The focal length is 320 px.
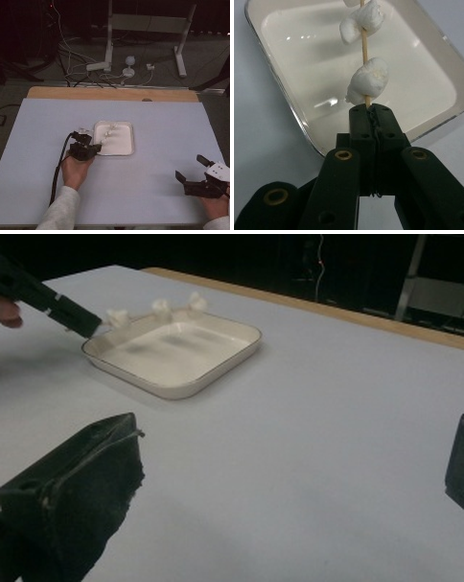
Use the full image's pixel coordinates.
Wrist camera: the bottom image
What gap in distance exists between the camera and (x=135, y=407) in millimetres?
280

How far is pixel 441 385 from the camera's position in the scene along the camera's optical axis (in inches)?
11.42

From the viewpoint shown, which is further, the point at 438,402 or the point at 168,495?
the point at 438,402

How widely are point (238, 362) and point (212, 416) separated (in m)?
0.083

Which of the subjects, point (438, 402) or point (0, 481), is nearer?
point (0, 481)

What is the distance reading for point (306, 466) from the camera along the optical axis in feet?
0.710

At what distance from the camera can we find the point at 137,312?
0.460 meters

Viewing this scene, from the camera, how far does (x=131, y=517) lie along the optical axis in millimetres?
192

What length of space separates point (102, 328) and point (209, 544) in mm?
330

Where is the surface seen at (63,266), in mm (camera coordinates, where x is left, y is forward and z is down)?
(559, 1099, -472)

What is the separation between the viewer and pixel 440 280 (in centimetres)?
141.2

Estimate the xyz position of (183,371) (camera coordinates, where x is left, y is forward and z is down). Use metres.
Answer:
(0.048, 0.322, -0.037)

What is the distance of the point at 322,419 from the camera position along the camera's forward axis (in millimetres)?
255

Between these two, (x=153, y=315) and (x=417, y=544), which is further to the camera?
(x=153, y=315)

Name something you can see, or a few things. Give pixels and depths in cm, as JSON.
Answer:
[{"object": "tray", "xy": [193, 382], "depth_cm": 27.5}]

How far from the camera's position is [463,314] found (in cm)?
140.2

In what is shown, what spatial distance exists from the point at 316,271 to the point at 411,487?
183.1 centimetres
